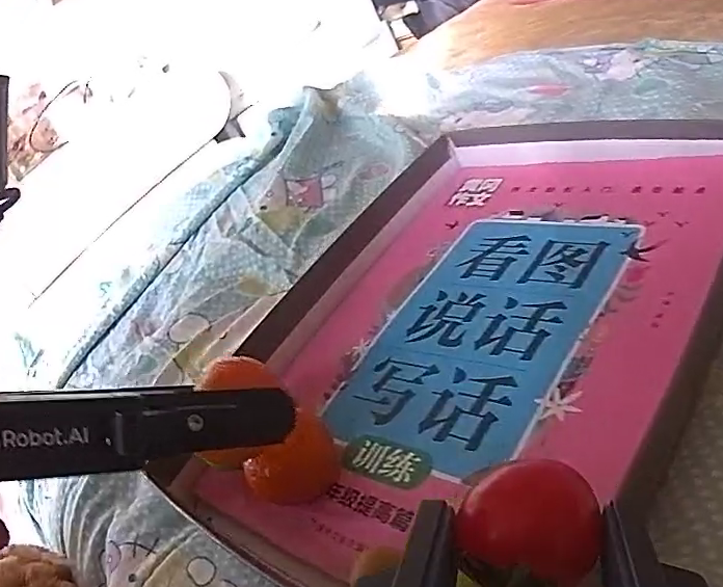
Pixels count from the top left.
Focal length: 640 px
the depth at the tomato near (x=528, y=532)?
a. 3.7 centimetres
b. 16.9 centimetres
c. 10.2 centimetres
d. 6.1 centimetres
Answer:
c
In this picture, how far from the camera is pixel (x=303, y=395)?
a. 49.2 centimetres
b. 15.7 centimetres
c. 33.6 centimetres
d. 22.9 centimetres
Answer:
c
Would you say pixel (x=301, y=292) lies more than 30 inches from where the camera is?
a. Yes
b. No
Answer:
b
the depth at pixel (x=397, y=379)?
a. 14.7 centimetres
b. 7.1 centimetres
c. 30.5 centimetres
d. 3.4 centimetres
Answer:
c
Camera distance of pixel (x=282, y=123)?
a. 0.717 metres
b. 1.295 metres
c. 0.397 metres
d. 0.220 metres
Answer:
a
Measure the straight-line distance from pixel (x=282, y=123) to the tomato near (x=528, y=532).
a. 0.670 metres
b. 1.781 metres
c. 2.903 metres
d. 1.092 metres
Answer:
a
